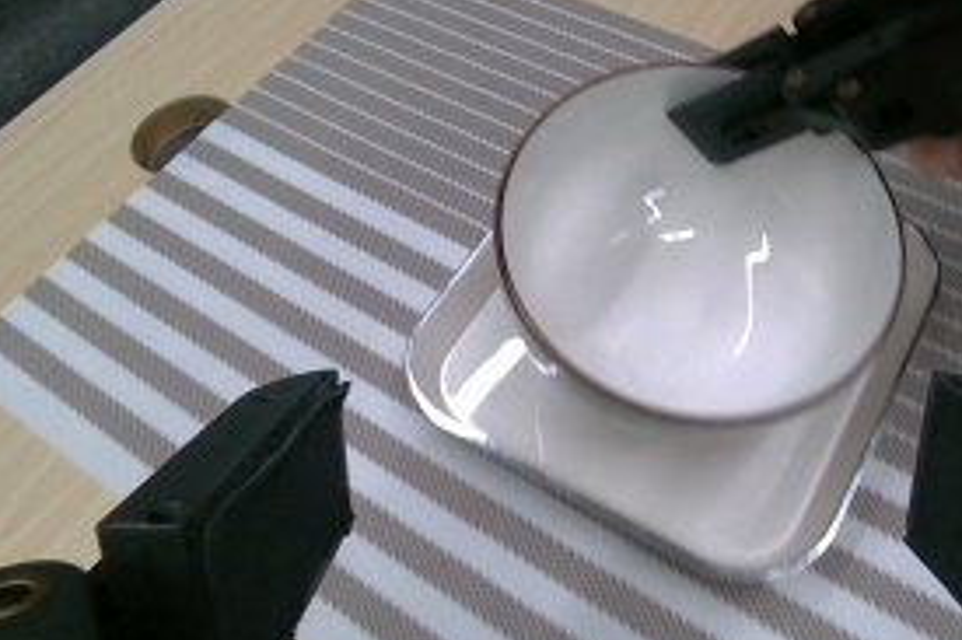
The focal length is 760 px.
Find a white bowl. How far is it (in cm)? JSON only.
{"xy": [704, 278], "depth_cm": 24.6}
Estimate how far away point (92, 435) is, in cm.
27.7
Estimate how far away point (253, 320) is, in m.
0.30
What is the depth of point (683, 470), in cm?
25.2
